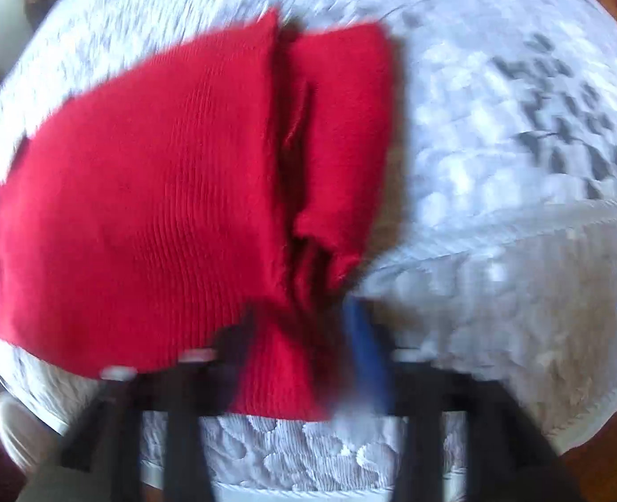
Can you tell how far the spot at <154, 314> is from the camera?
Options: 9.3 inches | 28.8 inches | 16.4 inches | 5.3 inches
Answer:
5.3 inches
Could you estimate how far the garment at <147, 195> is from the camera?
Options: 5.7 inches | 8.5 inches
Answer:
5.7 inches
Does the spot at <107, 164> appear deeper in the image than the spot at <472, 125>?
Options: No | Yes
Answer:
Yes
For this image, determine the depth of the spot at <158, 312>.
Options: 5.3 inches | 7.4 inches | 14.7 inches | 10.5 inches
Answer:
5.3 inches
